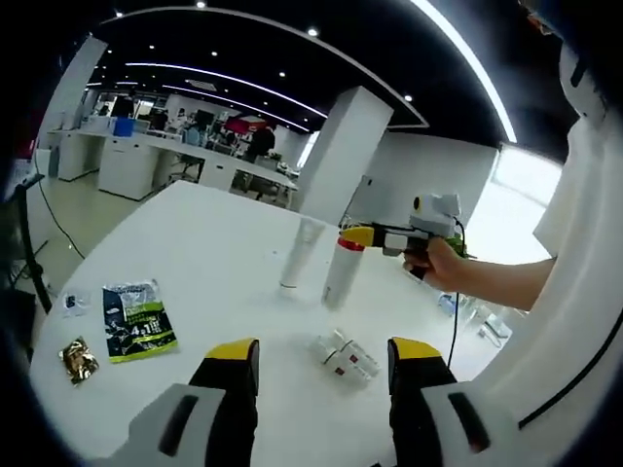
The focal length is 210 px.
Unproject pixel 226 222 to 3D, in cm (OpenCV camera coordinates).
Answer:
(-32.8, -8.4, 66.0)

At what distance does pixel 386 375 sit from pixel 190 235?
0.582m

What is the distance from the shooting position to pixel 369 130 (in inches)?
102.26

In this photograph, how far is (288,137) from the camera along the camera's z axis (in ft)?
17.463

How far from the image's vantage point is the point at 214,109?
4714mm

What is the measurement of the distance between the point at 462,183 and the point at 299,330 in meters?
2.845

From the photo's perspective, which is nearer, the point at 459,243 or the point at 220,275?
the point at 220,275

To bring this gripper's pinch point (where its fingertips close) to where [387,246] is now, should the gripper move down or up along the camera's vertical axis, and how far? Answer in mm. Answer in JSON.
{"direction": "up", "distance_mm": 50}

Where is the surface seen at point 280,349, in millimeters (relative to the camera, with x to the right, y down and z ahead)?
(-66, 171, 307)

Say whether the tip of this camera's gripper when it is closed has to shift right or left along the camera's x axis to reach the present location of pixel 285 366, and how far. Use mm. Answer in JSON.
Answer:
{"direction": "left", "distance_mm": 52}

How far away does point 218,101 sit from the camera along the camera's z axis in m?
4.606

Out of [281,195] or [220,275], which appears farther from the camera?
[281,195]

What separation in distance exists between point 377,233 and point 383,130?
120.09 inches

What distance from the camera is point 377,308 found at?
57.7 cm

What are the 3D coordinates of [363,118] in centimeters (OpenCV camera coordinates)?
(60.8, -182.3, 247.4)

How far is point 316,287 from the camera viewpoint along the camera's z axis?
1.792ft

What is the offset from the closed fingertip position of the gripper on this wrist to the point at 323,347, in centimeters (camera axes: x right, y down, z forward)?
(0.8, 12.8, 20.8)

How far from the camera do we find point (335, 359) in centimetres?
31.1

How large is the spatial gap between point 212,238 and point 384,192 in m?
3.297

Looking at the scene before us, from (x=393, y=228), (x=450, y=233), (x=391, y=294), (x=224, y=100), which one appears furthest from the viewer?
(x=224, y=100)

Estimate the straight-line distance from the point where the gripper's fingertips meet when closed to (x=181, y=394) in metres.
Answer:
0.091

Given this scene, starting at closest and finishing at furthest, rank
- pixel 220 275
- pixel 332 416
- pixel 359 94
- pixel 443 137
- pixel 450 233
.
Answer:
pixel 332 416, pixel 450 233, pixel 220 275, pixel 359 94, pixel 443 137

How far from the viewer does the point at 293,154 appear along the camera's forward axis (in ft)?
18.353

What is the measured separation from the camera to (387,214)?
3.206 m

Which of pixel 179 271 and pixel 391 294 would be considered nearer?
pixel 179 271

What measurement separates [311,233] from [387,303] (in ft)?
1.319

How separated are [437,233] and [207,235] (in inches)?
21.95
